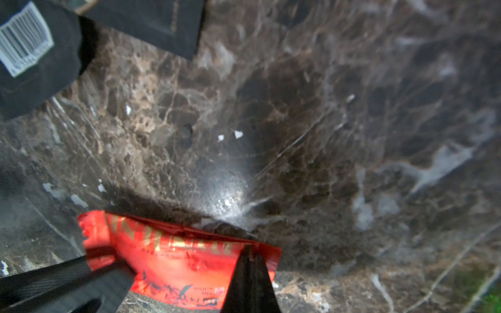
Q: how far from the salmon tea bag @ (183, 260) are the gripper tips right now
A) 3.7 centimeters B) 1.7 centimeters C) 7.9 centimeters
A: A)
